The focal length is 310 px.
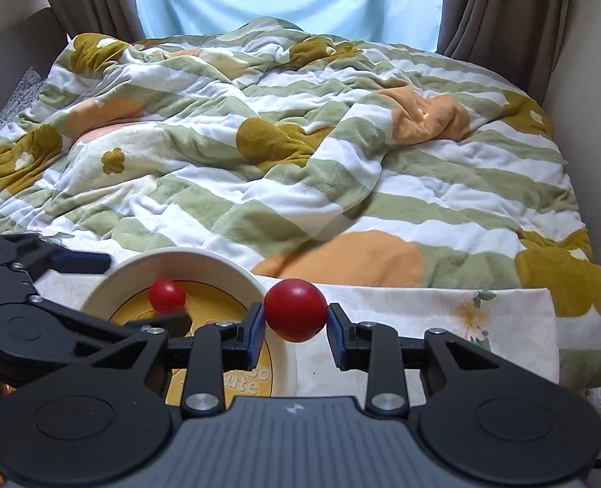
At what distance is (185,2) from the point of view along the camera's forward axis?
1026 mm

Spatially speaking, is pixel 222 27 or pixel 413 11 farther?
pixel 222 27

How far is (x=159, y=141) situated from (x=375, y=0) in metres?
1.00

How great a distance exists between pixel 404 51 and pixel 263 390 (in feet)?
3.37

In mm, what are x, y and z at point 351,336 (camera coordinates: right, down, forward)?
(18, 32, 105)

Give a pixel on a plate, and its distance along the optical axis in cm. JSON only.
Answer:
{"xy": [222, 294], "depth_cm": 25.2}

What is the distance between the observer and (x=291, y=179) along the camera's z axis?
497 mm

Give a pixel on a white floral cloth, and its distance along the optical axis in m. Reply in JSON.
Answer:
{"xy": [438, 314], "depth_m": 0.247}

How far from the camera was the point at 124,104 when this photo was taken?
67.3 cm

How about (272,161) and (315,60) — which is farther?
(315,60)

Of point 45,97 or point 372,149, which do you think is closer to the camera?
point 372,149

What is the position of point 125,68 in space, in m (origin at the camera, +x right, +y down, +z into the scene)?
(-0.477, -0.479, 0.668)

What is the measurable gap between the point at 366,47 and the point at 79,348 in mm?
1013

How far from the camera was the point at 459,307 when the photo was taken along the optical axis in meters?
0.24

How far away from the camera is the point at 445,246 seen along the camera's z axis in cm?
43.5

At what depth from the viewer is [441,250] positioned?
0.43 m

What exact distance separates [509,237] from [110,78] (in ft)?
3.30

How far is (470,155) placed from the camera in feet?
1.95

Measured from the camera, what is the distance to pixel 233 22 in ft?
3.61
